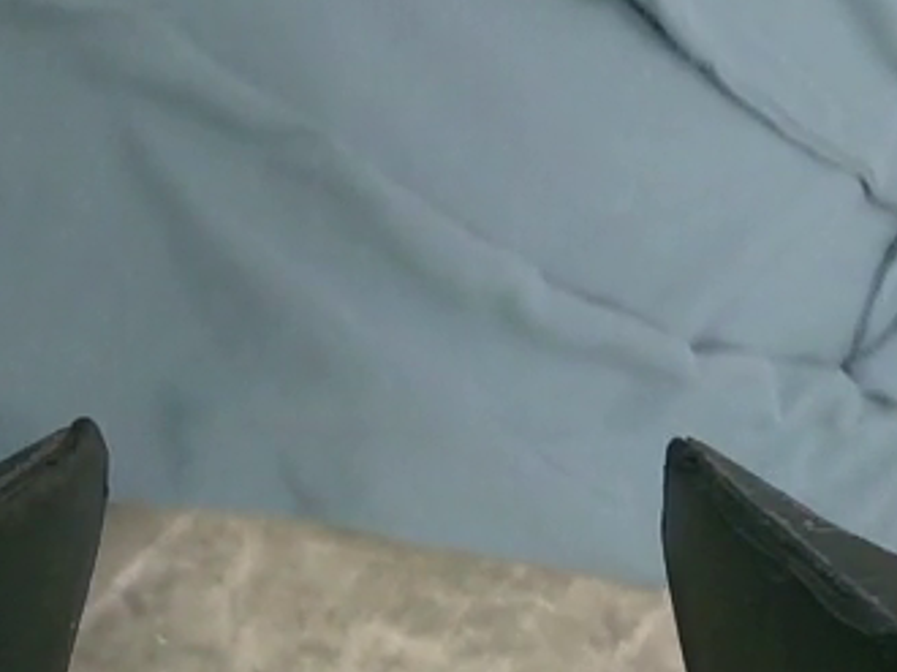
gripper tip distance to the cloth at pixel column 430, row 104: 0.181 metres.
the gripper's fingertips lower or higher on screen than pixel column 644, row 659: Higher.
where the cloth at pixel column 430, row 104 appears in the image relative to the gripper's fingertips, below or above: Above.
